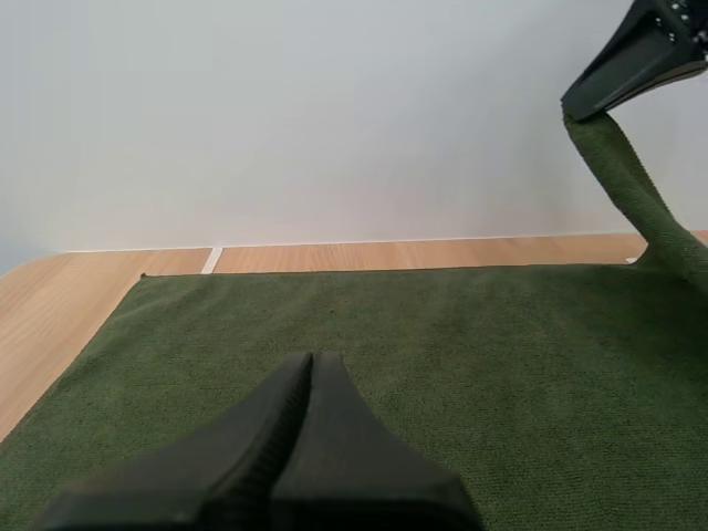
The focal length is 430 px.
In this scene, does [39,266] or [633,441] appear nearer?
[633,441]

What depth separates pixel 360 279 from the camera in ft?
1.37

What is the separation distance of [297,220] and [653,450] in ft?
1.21

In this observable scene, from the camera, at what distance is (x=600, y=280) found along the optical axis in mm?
398

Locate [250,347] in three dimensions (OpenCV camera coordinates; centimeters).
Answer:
(-8.6, 6.6, 33.5)

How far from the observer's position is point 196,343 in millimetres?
343

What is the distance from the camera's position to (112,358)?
1.073 ft

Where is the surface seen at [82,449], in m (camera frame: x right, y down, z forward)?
(-0.170, 0.114, 0.259)

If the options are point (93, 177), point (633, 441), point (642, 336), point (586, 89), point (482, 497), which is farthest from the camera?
point (93, 177)

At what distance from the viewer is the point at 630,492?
0.22 meters

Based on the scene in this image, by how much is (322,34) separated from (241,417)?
38.8cm

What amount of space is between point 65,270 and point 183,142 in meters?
0.19

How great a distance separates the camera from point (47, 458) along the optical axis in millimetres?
255

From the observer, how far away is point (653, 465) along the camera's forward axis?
0.24 m

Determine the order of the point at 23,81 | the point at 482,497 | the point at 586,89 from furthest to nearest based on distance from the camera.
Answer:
the point at 23,81, the point at 586,89, the point at 482,497

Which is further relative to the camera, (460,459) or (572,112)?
(572,112)

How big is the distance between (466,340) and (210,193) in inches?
11.99

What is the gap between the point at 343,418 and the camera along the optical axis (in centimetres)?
7.9

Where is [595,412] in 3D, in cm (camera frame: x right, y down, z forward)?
(14.8, 9.4, 26.8)

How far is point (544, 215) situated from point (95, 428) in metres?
0.46

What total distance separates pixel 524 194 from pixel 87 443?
449 millimetres

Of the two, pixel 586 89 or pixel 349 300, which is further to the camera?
pixel 349 300

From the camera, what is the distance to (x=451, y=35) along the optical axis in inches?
15.40
